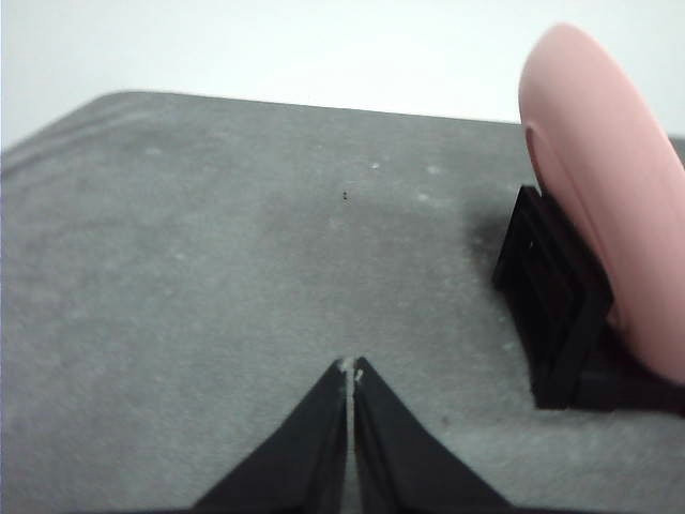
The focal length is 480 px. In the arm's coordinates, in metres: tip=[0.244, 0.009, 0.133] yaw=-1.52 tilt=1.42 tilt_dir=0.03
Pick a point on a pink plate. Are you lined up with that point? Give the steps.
Pink plate: at (604, 183)
Going straight down, the gripper lands: below the image
Offset right in the image ~ 0.099 m
Offset up in the image ~ 0.090 m
Image right, in the arm's axes = (cos(yaw), sin(yaw)) = (cos(-1.52), sin(-1.52)) = (0.051, -0.999)
Image up, in the arm's axes = (-sin(yaw), cos(yaw)) = (0.999, 0.051)
Move = offset right * image right + offset up * image up = 0.099 * (0.051, -0.999) + 0.090 * (0.999, 0.051) = (0.095, -0.094) m
Goal = tip + move = (0.244, 0.009) + (0.095, -0.094) = (0.339, -0.085) m
Distance to move = sqrt(0.095**2 + (-0.094)**2) = 0.134 m
Lined up (within 0.02 m)? 0.134 >= 0.02, so no
